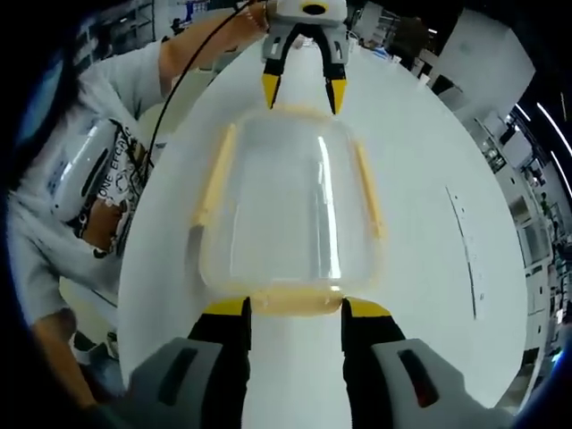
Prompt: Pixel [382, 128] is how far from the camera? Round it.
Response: Approx. 37 cm.

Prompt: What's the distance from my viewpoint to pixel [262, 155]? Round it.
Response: Approx. 26 cm.

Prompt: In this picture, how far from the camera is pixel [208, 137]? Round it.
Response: Approx. 27 cm.

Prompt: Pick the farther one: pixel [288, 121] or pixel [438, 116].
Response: Pixel [438, 116].

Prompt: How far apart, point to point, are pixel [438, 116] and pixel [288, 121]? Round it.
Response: Approx. 74 cm.

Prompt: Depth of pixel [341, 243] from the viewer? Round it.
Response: Approx. 22 cm.

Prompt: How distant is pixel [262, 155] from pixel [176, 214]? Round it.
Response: Approx. 15 cm.

